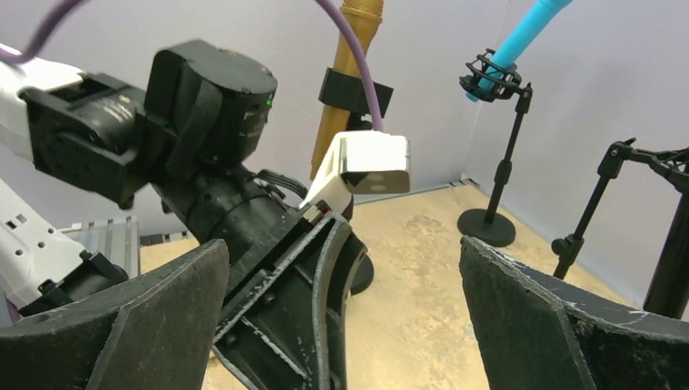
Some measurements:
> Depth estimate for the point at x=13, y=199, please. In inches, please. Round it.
It's roughly 15 in from the lens.
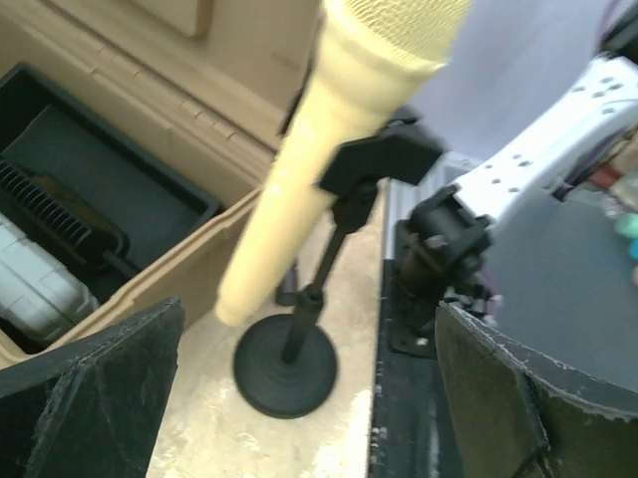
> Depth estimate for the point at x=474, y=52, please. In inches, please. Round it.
It's roughly 23 in from the lens.
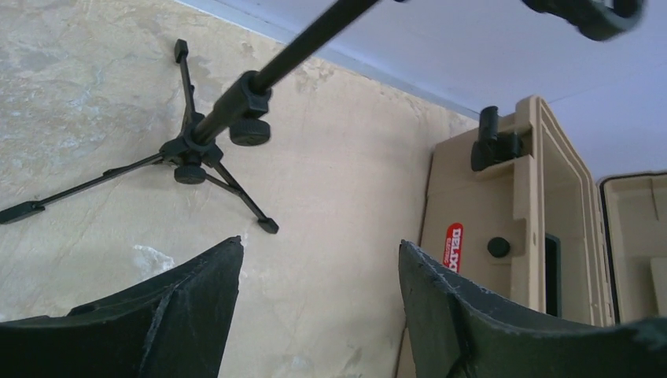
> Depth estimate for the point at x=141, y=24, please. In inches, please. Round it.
It's roughly 12 in from the lens.
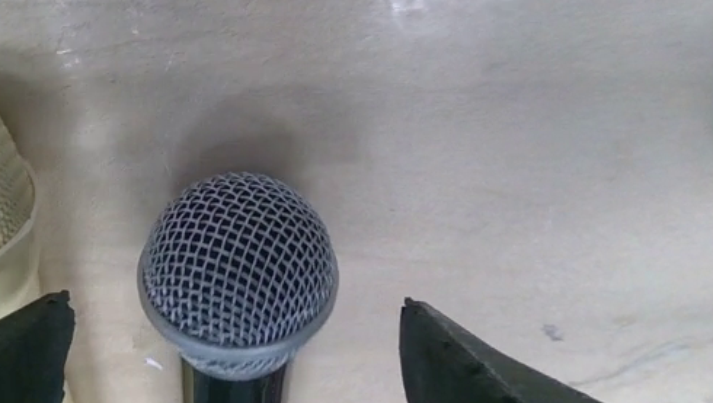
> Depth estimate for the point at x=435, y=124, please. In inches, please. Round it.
It's roughly 7 in from the lens.
